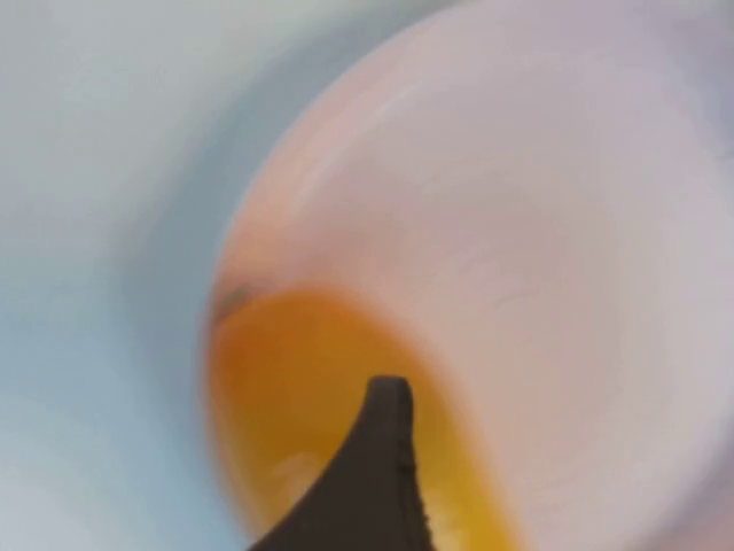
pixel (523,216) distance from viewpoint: 21.0 cm
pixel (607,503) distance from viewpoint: 22.0 cm
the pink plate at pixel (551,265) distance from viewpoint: 21.2 cm
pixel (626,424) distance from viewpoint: 21.8 cm
